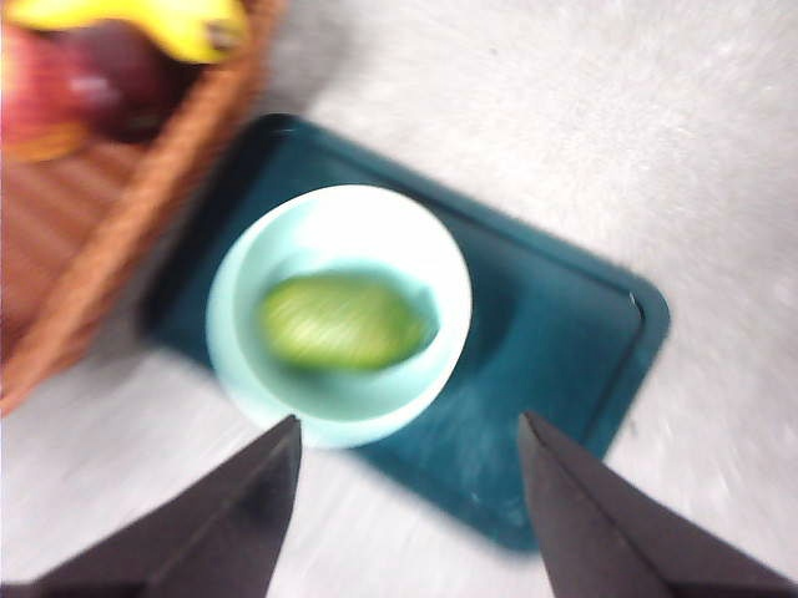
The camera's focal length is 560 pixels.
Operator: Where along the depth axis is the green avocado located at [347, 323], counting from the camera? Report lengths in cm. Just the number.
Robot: 26.2
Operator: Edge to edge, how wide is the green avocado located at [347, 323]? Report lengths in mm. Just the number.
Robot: 47
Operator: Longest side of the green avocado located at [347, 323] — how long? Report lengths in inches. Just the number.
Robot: 3.4
